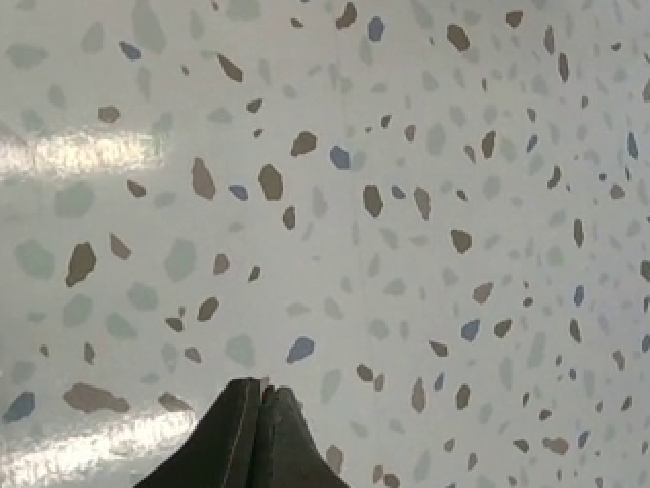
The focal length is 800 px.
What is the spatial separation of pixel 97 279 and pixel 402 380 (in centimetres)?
19.7

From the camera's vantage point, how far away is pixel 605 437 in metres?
0.60

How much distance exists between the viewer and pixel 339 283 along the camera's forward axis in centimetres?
43.9

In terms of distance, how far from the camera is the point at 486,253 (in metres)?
0.52

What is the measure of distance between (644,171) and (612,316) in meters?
0.13

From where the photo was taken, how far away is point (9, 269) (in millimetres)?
326

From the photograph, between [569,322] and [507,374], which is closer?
[507,374]

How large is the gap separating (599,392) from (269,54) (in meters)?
0.36

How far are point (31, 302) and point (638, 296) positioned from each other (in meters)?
0.48

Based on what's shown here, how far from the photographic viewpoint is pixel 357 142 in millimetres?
451

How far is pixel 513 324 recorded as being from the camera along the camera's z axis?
1.751 feet

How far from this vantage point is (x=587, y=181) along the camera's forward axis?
1.951ft

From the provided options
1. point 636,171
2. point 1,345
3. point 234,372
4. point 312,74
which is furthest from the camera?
point 636,171

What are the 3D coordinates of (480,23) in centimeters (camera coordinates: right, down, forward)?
(10.1, -14.2, 52.3)

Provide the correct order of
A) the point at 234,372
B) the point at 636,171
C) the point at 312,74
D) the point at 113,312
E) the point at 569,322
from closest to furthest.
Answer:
the point at 113,312 → the point at 234,372 → the point at 312,74 → the point at 569,322 → the point at 636,171

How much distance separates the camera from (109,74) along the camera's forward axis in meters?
0.36

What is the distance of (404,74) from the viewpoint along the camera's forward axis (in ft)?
1.56

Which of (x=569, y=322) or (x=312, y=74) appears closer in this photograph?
(x=312, y=74)

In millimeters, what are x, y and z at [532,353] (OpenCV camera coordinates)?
(141, 75, 546)

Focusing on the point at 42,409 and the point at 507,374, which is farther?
the point at 507,374

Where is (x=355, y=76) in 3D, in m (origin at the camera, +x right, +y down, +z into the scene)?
(0.017, -0.093, 0.452)

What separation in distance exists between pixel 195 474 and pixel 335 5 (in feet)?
1.26

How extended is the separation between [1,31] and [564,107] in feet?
1.30
